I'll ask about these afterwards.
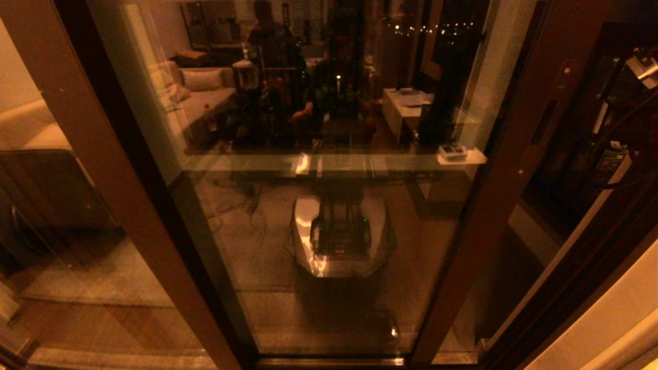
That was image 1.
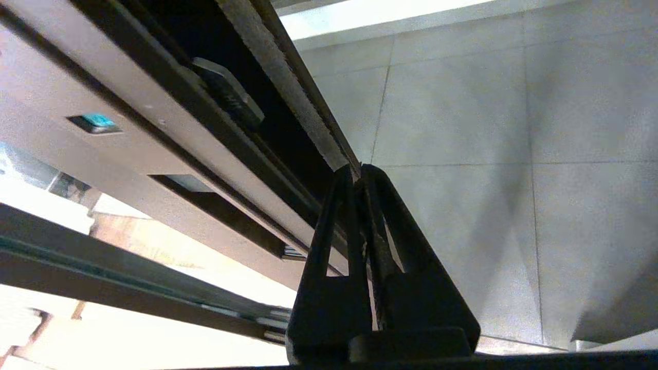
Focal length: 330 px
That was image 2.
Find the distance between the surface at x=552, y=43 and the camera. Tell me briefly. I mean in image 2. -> Approximately 4.7 ft.
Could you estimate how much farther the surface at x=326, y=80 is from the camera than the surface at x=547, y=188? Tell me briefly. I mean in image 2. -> By about 2.5 ft.
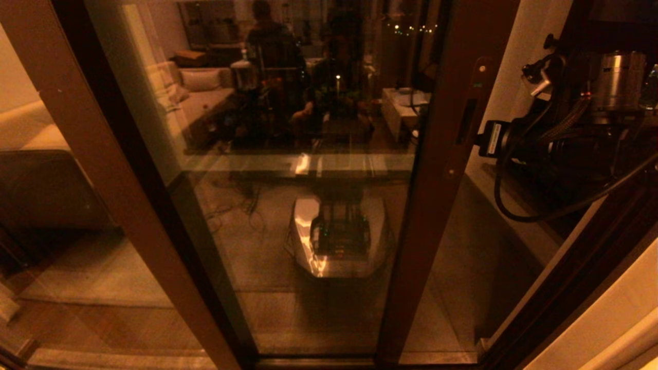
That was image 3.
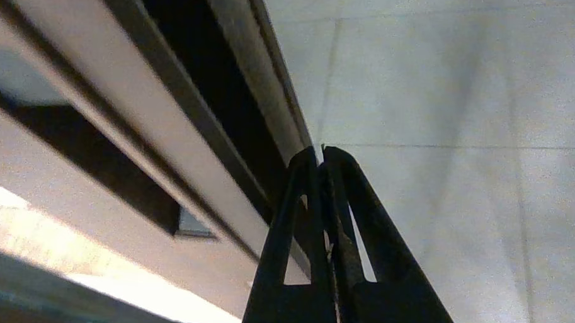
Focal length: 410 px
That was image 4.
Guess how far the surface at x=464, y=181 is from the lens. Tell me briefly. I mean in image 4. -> Roughly 4.1 ft.
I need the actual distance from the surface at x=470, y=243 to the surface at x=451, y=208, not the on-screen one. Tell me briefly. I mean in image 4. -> Just about 0.4 ft.
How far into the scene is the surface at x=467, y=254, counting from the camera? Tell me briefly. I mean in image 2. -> Its depth is about 3.9 ft.
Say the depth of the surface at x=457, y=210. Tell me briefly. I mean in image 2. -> It's about 4.1 ft away.
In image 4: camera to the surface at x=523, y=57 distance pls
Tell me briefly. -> 4.7 ft.
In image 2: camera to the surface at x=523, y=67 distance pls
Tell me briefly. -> Close to 4.7 ft.
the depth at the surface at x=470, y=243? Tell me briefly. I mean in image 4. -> Looks like 3.8 ft.
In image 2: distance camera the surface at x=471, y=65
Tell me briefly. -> Its depth is about 5.1 ft.
